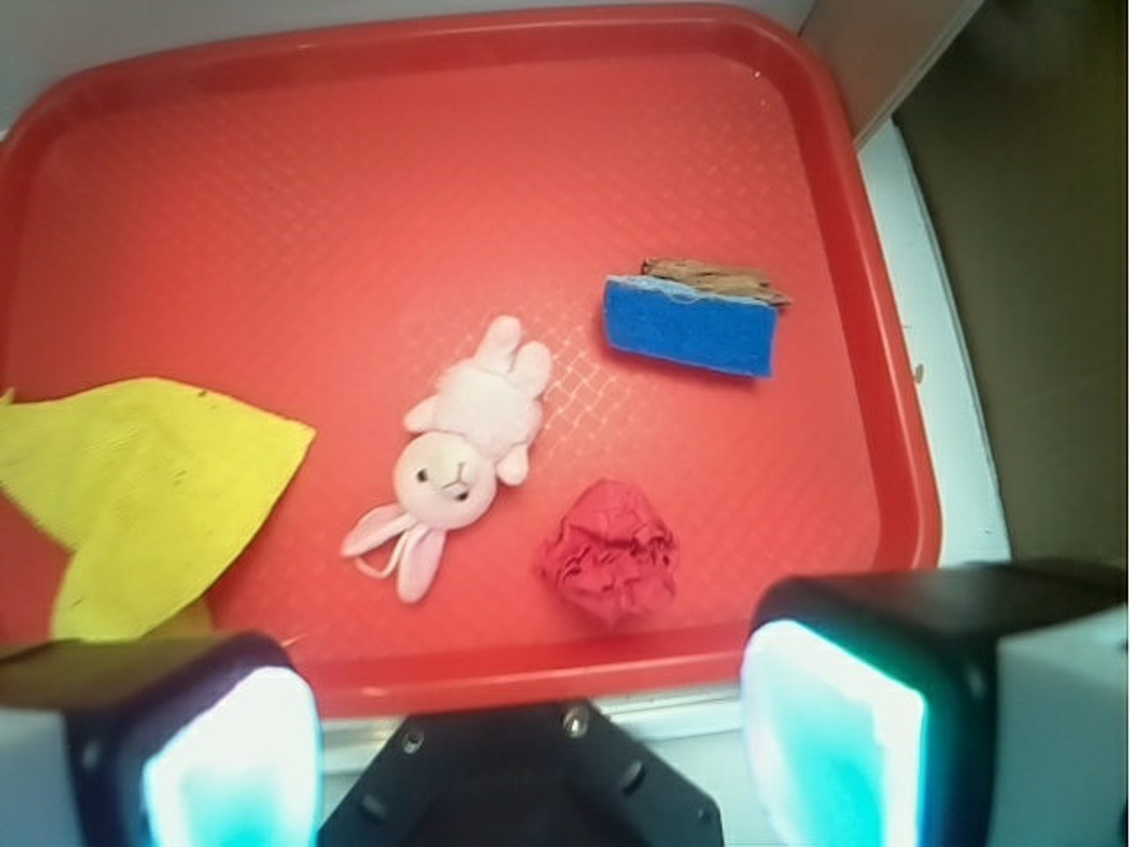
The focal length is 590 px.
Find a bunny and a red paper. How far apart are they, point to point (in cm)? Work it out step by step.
Bunny: at (477, 427), depth ≈ 20.8 cm
Red paper: at (610, 560), depth ≈ 20.1 cm
Gap across the image ≈ 6.5 cm
Depth gap = 20.8 - 20.1 = 0.7 cm
Straight-line distance = sqrt(gap across the image^2 + depth gap^2) = sqrt(6.5^2 + 0.7^2) = 6.5 cm
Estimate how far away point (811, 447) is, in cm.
24.3
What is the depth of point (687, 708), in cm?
21.8
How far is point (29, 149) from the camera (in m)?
0.260
